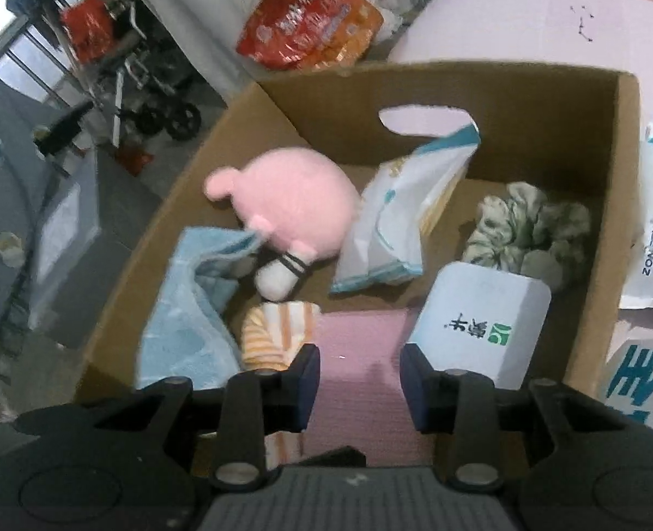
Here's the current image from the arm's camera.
what is distance of the point at x=345, y=83 to the camera
In m, please. Just the number. 0.297
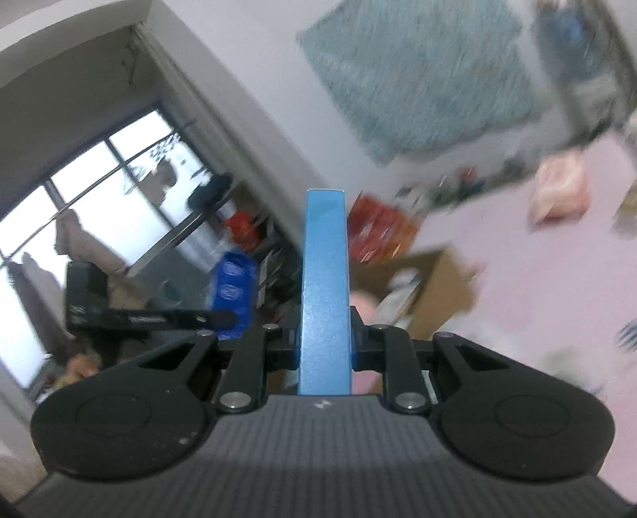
what is distance of the point at x=386, y=25 to the camera
In m, please. Just the number. 1.335
